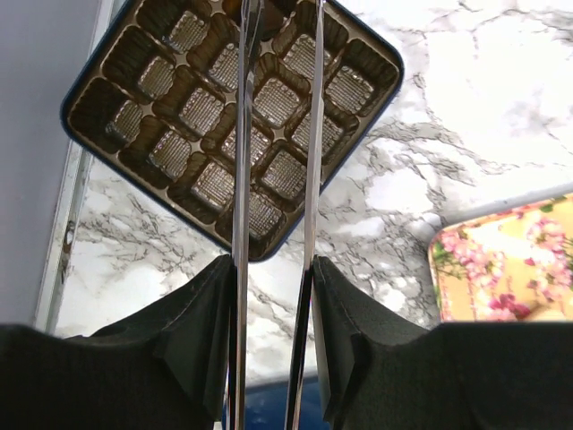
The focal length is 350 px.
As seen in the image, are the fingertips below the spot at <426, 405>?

no

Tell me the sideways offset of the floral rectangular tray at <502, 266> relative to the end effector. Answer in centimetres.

right: 19.8 cm

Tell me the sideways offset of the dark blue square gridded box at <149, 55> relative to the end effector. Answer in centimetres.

left: 10.4 cm

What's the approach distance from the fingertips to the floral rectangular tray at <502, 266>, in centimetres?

8.6 cm

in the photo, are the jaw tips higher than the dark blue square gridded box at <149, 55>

no

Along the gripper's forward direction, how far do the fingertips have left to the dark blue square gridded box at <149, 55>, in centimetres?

19.5 cm

